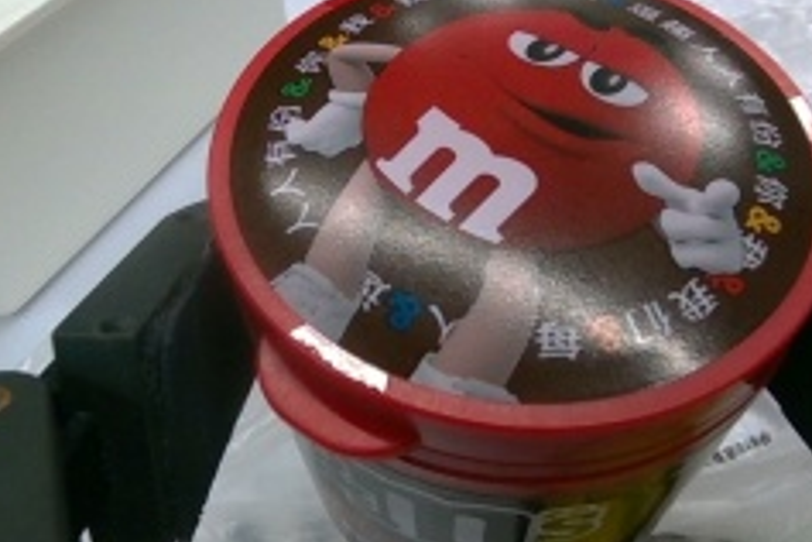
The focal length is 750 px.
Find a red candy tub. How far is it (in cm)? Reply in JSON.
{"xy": [525, 193], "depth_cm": 7.8}
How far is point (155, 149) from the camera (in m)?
0.24
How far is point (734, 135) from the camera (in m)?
0.08
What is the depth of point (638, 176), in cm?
8.0
